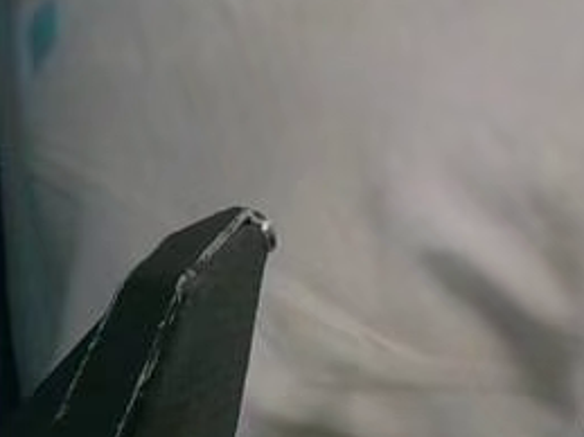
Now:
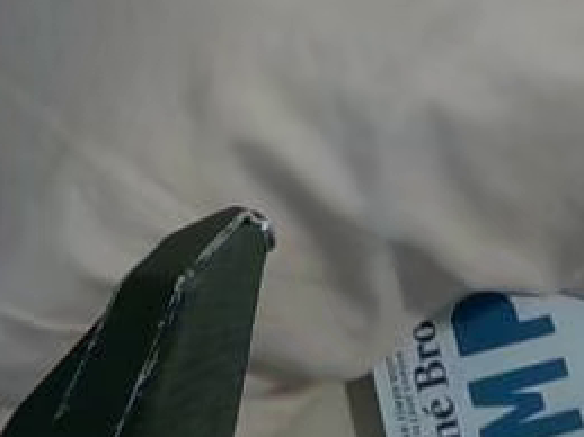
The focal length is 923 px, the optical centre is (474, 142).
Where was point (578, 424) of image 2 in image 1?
out of view
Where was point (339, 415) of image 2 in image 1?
out of view
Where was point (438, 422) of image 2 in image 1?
out of view
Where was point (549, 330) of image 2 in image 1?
out of view
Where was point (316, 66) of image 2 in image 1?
[501, 156]
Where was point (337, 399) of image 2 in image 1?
out of view
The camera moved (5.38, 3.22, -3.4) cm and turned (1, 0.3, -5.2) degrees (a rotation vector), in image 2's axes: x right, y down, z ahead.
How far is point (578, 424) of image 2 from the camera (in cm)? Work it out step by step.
Match in image 1: out of view, so can't triangulate
Estimated depth ≈ 36.4 cm
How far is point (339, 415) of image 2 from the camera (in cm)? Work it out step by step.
Match in image 1: out of view, so can't triangulate
Estimated depth ≈ 37.1 cm
